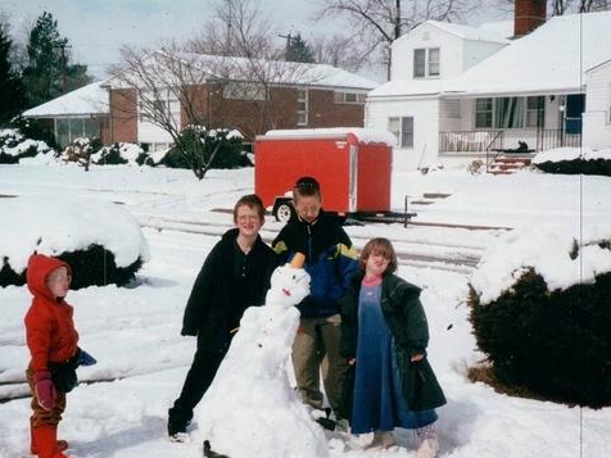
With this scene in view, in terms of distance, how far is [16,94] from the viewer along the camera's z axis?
101ft

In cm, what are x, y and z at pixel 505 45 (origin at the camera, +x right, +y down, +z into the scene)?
(912, -839, 3485)

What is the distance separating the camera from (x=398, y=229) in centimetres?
1809

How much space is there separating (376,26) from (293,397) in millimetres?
41057

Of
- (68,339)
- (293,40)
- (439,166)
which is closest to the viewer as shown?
(68,339)

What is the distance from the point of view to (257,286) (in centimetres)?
497

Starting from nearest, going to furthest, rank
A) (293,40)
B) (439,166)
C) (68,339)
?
1. (68,339)
2. (439,166)
3. (293,40)

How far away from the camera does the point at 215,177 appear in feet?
95.8

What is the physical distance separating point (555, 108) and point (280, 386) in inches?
1146

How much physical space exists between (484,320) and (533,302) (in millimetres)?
434

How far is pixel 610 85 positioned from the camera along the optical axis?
2721cm

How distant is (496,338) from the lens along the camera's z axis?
5488mm

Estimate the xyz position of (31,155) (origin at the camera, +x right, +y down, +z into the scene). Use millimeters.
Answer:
(-15273, -4078, 41686)

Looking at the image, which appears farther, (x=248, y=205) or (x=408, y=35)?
(x=408, y=35)

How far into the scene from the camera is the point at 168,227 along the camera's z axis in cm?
1732

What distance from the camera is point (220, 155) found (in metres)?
30.5

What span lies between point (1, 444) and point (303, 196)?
8.13 ft

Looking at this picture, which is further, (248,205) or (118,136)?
(118,136)

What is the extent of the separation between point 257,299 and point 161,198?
1986cm

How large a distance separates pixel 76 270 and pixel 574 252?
607 cm

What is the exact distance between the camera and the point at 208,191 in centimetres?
2541

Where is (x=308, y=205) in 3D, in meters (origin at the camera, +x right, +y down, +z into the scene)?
(0.02, -0.16, 5.15)

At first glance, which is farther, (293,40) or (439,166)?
(293,40)
